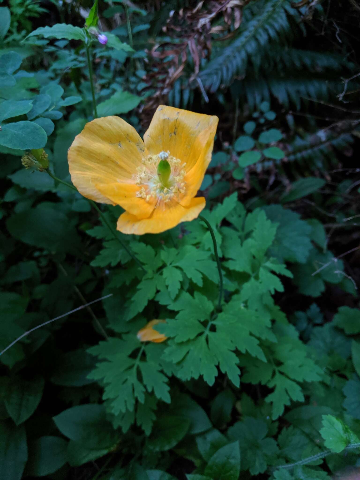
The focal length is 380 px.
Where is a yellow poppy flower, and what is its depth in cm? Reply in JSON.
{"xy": [142, 170], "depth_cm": 16.3}
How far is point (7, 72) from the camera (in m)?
0.134
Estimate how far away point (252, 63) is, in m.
0.241
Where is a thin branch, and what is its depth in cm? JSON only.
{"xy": [84, 302], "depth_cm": 20.7}
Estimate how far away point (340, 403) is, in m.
0.178
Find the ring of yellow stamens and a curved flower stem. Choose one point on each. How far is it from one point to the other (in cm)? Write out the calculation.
Ring of yellow stamens: at (155, 179), depth ≈ 16.2 cm
Curved flower stem: at (103, 219), depth ≈ 17.0 cm
Offset across the image ≈ 2.9 cm
Depth offset = 17.0 - 16.2 = 0.8 cm
Distance = √(offset across the image² + depth offset²) = √(2.9² + 0.8²) = 3.0 cm
